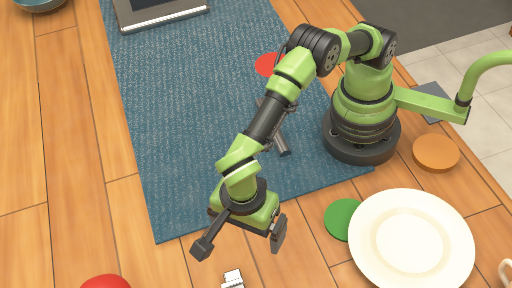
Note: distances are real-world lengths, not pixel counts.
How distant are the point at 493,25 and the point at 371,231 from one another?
193.8 centimetres

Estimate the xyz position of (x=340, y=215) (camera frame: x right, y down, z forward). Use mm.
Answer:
(175, 148, 1005)

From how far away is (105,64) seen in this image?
137.3 cm

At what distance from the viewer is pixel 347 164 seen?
3.556 feet

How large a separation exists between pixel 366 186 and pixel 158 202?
1.489 feet

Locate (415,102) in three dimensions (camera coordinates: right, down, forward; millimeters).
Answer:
(328, -85, 1000)

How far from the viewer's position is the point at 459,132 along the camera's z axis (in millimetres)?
2043

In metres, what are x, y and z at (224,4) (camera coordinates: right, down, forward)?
(-0.097, -0.428, 1.492)

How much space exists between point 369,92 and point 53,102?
2.735 feet

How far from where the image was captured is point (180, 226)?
1.019 metres

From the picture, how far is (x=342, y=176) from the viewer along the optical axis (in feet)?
3.494

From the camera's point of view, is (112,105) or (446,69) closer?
(112,105)

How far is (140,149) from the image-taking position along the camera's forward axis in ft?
3.799

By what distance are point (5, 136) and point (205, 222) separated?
1.959 feet

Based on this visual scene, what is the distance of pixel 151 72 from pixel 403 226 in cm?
76.7

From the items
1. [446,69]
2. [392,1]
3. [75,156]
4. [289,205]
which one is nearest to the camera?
[289,205]

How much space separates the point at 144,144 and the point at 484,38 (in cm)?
192.7

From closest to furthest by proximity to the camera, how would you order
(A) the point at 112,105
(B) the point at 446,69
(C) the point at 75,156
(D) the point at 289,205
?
(D) the point at 289,205 < (C) the point at 75,156 < (A) the point at 112,105 < (B) the point at 446,69

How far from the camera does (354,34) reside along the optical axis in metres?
0.805

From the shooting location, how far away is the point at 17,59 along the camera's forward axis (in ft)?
4.650

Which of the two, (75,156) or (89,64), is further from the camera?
(89,64)

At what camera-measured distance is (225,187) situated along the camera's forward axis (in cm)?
72.2
